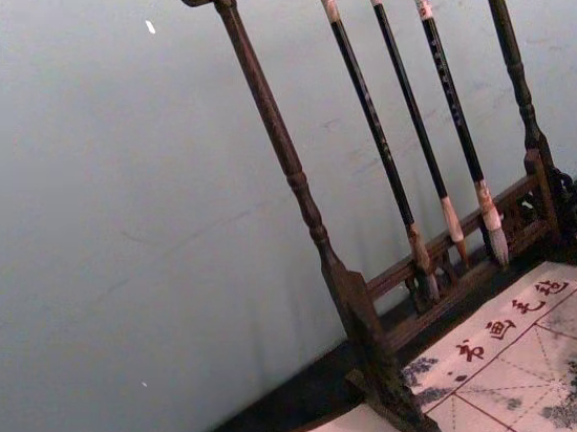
the spot at (363,28) camera range (cm) ... 38.3
depth reading for the spot at (364,217) (cm) ... 42.8
3D dist the spot at (364,217) to the spot at (132,12) (cm) ... 28.0
the spot at (11,250) range from camera (cm) ... 31.9
the spot at (132,12) observed depth (cm) ... 31.3
depth reading for the spot at (274,50) (cm) ... 35.8
depth to the spot at (4,349) (cm) ... 33.2
range to the spot at (262,229) (cm) ... 39.0
